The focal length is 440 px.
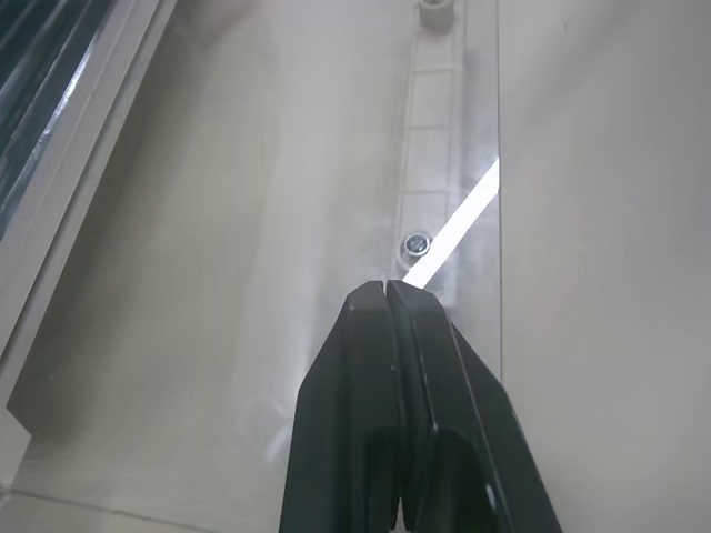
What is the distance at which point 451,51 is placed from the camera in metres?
0.148

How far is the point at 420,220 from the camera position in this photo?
12.6 cm

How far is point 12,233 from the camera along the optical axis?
0.106m

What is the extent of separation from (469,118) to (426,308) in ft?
0.275

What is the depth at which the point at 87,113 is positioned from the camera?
4.94 inches

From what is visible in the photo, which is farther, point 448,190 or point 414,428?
point 448,190

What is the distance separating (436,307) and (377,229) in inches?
2.27

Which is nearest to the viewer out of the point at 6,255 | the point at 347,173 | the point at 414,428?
the point at 414,428

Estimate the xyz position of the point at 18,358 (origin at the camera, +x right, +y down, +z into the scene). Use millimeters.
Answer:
(-83, 22, 106)

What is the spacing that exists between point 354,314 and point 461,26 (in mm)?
125

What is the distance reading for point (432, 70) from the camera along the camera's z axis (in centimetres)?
14.6

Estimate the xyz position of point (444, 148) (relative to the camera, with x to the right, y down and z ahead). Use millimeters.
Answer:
(27, -37, 133)

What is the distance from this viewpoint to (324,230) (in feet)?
0.455

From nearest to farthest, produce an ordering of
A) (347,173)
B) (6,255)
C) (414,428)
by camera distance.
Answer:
(414,428)
(6,255)
(347,173)

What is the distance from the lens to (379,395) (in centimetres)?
6.1

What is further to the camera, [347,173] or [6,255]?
[347,173]

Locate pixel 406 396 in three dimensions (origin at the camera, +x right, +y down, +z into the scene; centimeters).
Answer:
(0.7, 1.8, 6.2)

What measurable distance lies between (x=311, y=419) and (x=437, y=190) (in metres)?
0.084

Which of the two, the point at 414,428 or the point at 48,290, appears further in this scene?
the point at 48,290

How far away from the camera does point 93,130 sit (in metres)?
0.127

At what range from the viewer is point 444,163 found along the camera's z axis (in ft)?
0.429

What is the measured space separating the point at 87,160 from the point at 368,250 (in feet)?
0.282
